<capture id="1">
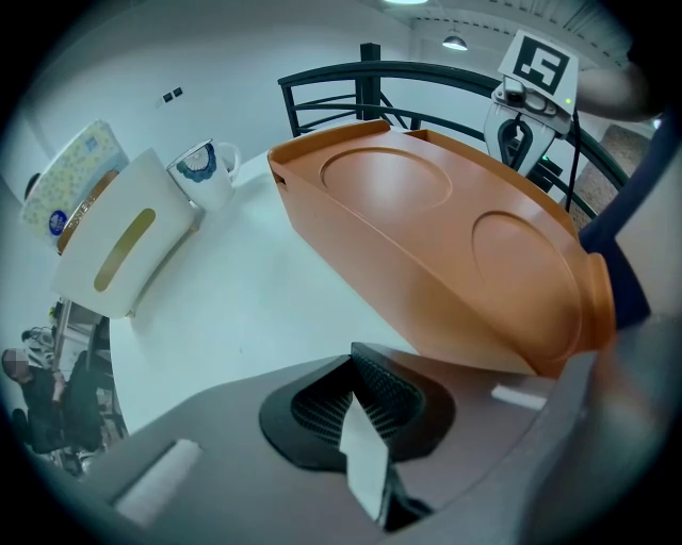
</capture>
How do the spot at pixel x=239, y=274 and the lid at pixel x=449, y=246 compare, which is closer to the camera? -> the lid at pixel x=449, y=246
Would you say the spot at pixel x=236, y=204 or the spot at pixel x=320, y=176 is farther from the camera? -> the spot at pixel x=236, y=204
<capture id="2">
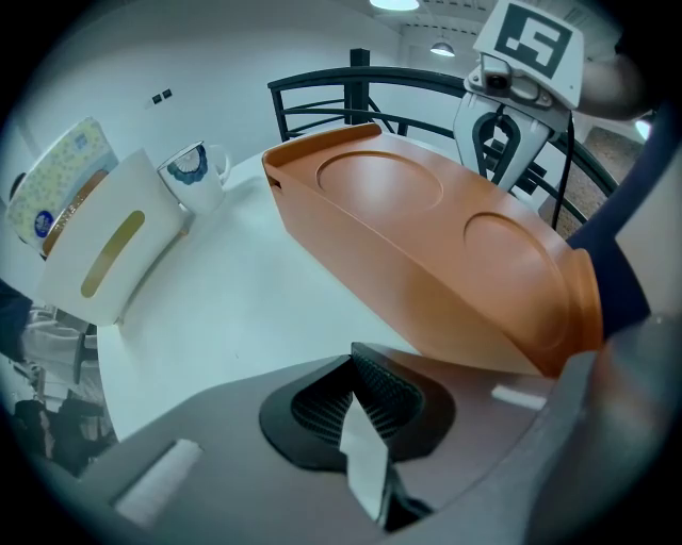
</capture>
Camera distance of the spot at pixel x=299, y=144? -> approx. 10.3 centimeters
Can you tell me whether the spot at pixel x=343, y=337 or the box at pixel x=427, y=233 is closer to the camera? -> the box at pixel x=427, y=233
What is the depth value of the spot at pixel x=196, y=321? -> approx. 11.7 centimeters
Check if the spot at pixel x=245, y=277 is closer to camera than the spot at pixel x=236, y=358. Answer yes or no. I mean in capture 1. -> no
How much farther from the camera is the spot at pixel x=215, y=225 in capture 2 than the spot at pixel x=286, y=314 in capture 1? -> 5.6 centimeters
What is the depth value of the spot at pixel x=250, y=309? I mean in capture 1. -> approx. 12.8 centimeters
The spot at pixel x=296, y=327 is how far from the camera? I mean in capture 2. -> approx. 11.8 centimeters
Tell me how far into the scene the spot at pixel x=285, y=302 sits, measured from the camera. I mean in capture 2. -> approx. 12.8 centimeters
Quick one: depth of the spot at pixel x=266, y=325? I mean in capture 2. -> approx. 11.9 centimeters
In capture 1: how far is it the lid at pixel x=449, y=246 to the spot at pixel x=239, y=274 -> approx. 17.3 centimeters
